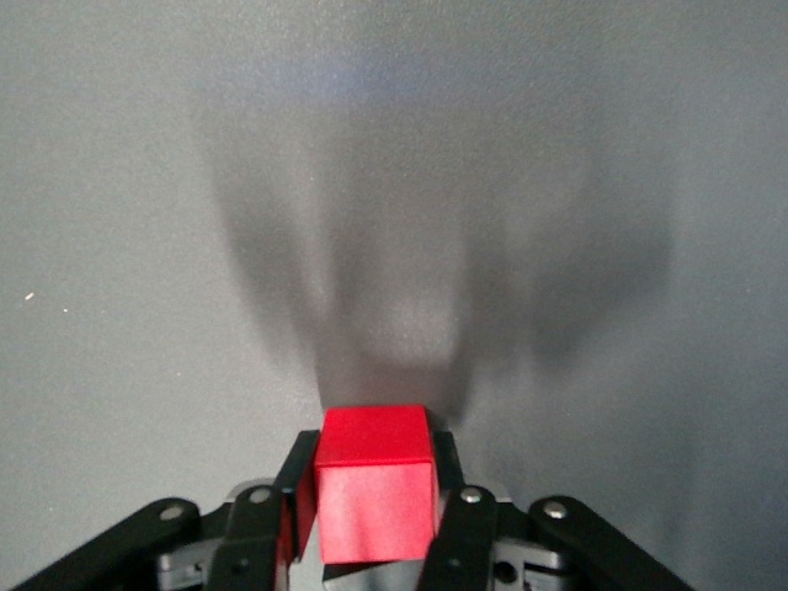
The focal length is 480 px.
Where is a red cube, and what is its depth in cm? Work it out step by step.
Location: (376, 479)
Edge pixels: (372, 406), (380, 560)
Size in the image = sqrt((380 - 372)^2 + (560 - 406)^2) = 154 px
Actual size ≈ 4.6 cm
Distance = focal length * actual size / size in the image = 480 * 4.6 / 154 = 14.3 cm
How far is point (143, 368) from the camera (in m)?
0.166
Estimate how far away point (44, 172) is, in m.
0.146
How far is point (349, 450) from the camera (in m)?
0.139
